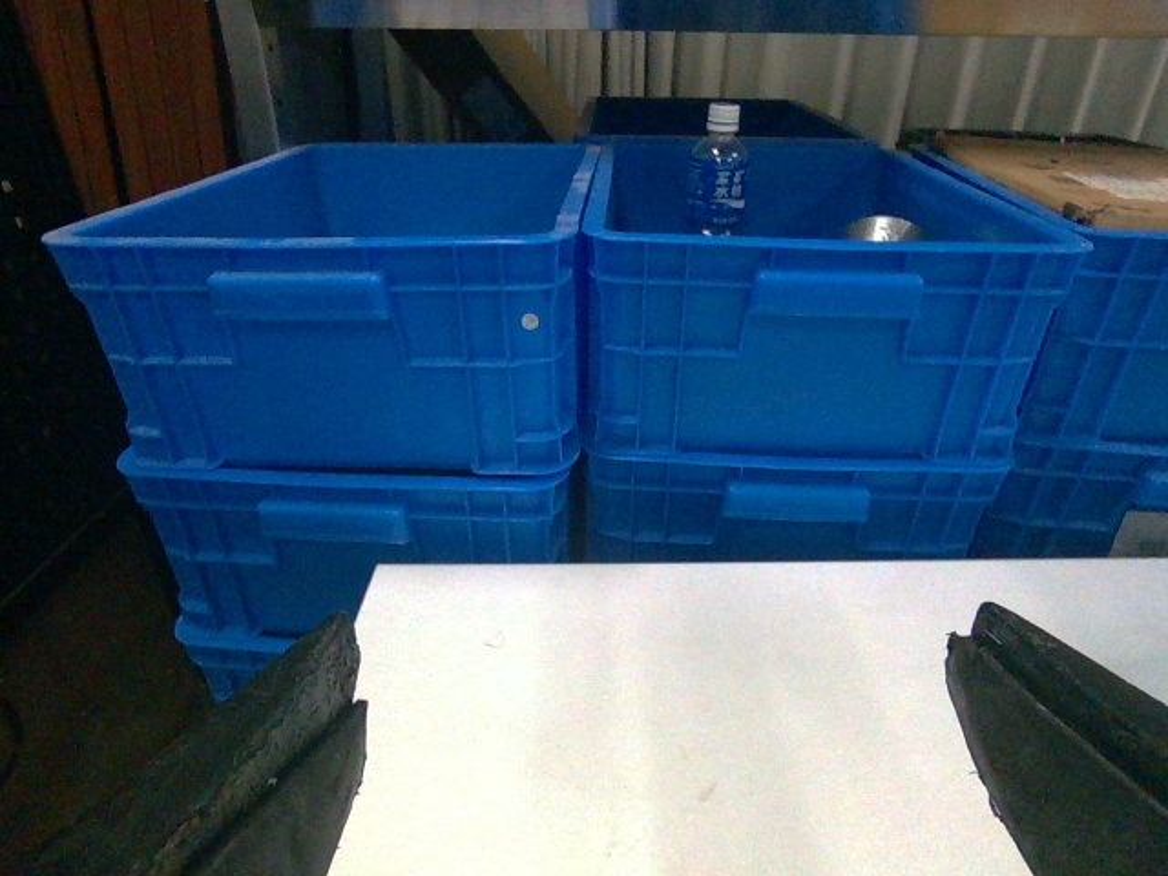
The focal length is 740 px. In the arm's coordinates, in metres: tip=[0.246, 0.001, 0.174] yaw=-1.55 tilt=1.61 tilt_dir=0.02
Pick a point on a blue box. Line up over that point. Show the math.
Blue box: at (351, 305)
Where the gripper would land: below the image
Error right in the image ≈ -0.149 m
Error up in the image ≈ 0.336 m
Image right, in the arm's axes = (cos(yaw), sin(yaw)) = (cos(-1.55), sin(-1.55)) = (0.021, -1.000)
Image up, in the arm's axes = (-sin(yaw), cos(yaw)) = (1.000, 0.021)
Move = error right × image right + error up × image up = -0.149 × (0.021, -1.000) + 0.336 × (1.000, 0.021) = (0.333, 0.156) m
Goal = tip + move = (0.246, 0.001) + (0.333, 0.156) = (0.579, 0.157) m
Distance to move = √(0.333² + 0.156²) = 0.368 m
Lined up before the move (within 0.02 m)? 0.368 ≥ 0.02, so no
